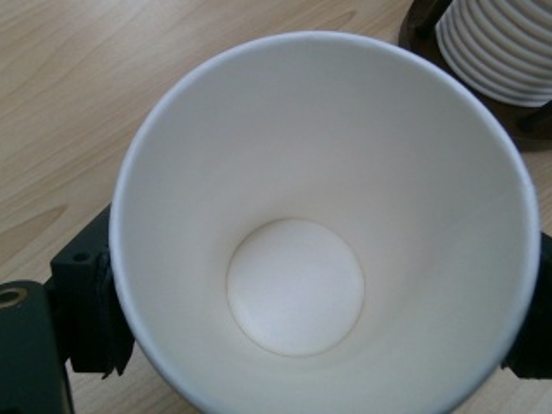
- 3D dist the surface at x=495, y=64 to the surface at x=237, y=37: 12.0 cm.
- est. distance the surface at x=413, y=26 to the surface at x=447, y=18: 1.9 cm.
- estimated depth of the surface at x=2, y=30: 18.0 cm.
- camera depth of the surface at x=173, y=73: 18.0 cm.
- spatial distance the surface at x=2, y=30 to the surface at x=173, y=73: 9.1 cm.
